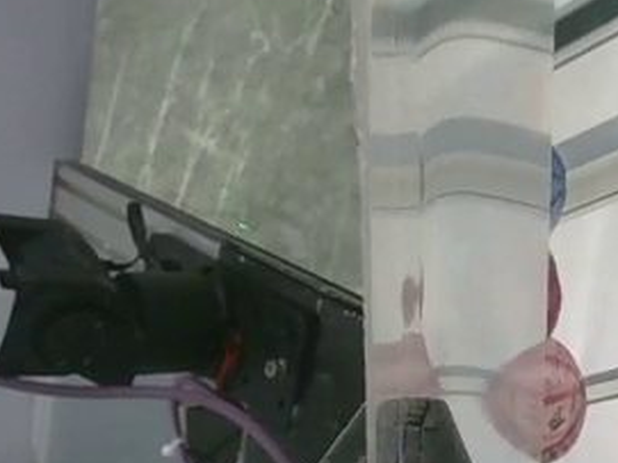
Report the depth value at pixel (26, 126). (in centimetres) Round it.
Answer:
around 84 centimetres
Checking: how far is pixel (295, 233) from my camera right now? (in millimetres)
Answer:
around 578 millimetres
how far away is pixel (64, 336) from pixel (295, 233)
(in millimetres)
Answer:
around 137 millimetres
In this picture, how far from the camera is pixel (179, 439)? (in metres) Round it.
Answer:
around 0.67 metres
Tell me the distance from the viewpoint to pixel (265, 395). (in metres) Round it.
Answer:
around 0.58 metres
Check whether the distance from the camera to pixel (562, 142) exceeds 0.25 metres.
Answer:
yep
